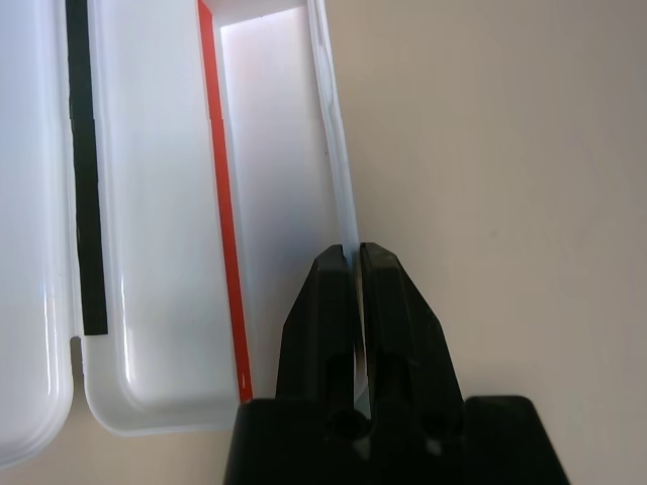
point column 296, row 71 depth (from camera) (millimeters) = 136
point column 181, row 228 depth (from camera) (millimeters) = 132
point column 483, row 372 depth (from camera) (millimeters) = 128
point column 107, row 215 depth (from camera) (millimeters) = 133
point column 247, row 258 depth (from camera) (millimeters) = 130
